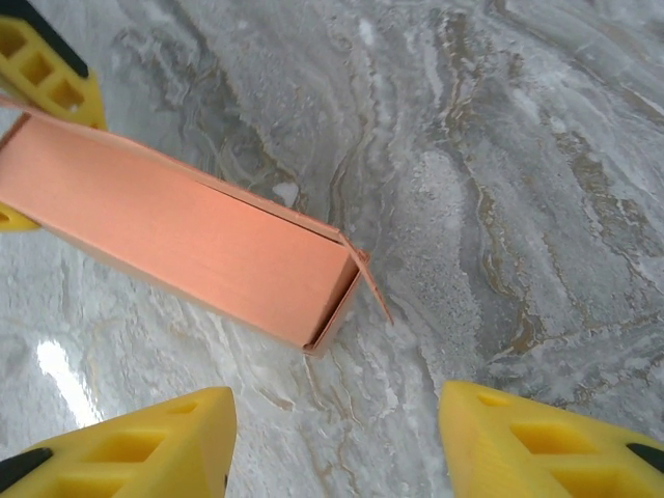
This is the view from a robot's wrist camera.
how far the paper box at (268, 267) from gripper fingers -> Approximately 6.4 centimeters
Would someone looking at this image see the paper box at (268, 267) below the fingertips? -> No
